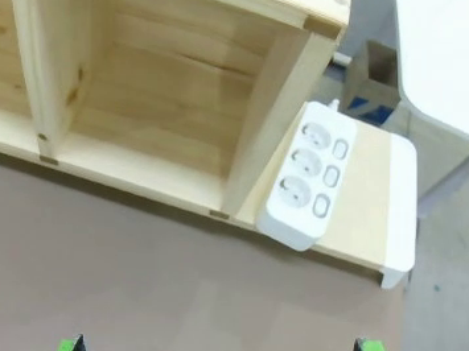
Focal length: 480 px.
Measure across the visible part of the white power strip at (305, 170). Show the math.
Actual size ≈ 6.9 cm
Edge pixels: (283, 161), (340, 185)
Size in the image = √((340 - 283)² + (185 - 161)²) = 62 px
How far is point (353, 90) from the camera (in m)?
1.896
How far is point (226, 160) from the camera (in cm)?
52.0
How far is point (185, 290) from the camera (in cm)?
52.6
